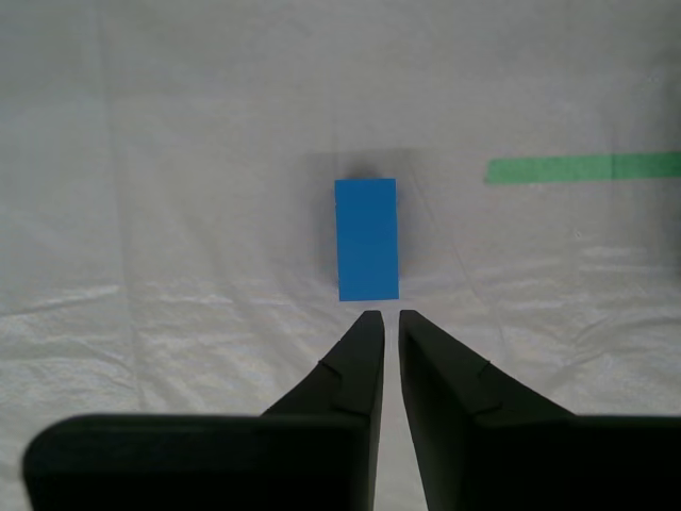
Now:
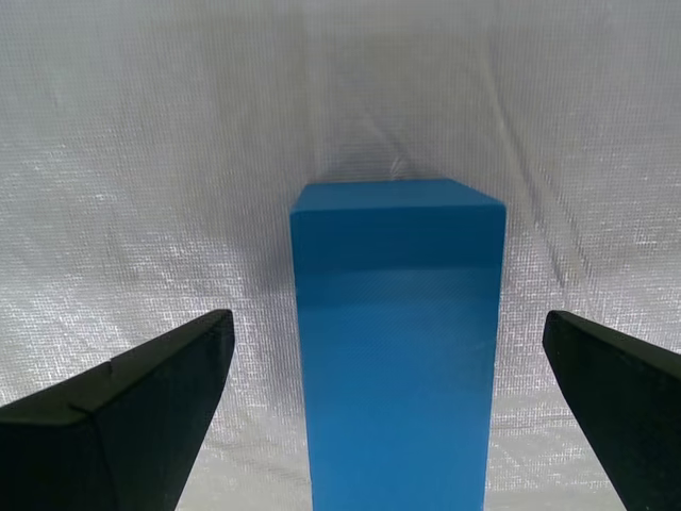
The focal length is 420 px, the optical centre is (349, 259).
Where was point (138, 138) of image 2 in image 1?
[277, 168]
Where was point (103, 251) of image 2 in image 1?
[259, 209]
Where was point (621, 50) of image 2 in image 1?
[442, 138]
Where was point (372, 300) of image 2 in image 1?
[358, 207]
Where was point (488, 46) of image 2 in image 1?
[398, 137]
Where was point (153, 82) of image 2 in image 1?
[285, 149]
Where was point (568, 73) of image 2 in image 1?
[426, 146]
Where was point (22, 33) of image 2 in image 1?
[244, 135]
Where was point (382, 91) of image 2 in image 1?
[363, 152]
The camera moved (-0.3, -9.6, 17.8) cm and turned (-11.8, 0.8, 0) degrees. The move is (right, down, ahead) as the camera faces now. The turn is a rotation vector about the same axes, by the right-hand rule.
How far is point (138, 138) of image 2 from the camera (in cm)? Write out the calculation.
Same point in image 1: (277, 168)
Lens distortion: small
Corrected for the turn = (277, 168) rotated by (11.8, -0.8, 0) degrees = (266, 71)
Shift in x = 266 − 138 = 128 px
Pixels from centre = 266 − 349 = -83 px
Depth = (focal length × move right − pixels from centre × move ahead) / shift = (420 × (-0.3) − (-83) × 17.8) / 128 = (-126 − (-1477.4)) / 128 = 1351.4 / 128 = 10.6 cm
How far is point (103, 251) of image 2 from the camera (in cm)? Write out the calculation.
Same point in image 1: (259, 209)
Lens distortion: small
Corrected for the turn = (259, 209) rotated by (11.8, -0.8, 0) degrees = (248, 117)
Shift in x = 248 − 103 = 145 px
Pixels from centre = 248 − 349 = -101 px
Depth = (focal length × move right − pixels from centre × move ahead) / shift = (420 × (-0.3) − (-101) × 17.8) / 145 = (-126 − (-1797.8)) / 145 = 1671.8 / 145 = 11.5 cm
